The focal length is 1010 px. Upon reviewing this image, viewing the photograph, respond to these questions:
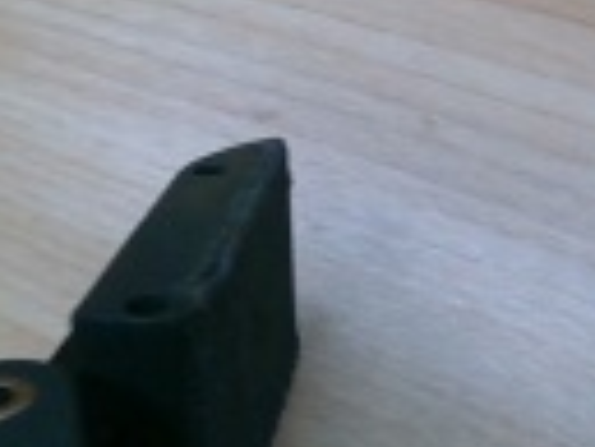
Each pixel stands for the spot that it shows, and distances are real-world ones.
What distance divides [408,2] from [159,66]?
3.2cm

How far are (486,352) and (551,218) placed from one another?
0.018 meters

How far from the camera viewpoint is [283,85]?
125 millimetres

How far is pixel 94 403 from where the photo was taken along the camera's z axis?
6.9cm

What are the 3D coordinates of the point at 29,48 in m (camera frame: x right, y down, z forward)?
(-0.033, -0.022, 0.132)

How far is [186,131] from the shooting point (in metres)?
0.123

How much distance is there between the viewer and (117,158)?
0.123 meters

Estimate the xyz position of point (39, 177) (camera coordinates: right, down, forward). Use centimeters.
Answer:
(-2.9, -0.6, 12.3)

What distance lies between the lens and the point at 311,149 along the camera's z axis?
0.120 metres

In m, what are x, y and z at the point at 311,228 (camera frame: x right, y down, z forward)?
(0.002, 0.000, 0.115)

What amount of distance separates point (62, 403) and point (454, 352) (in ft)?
0.167

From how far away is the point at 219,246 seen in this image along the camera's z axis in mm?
75

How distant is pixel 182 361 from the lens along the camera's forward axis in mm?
67

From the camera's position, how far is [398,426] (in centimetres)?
10.3

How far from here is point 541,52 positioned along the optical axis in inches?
4.81
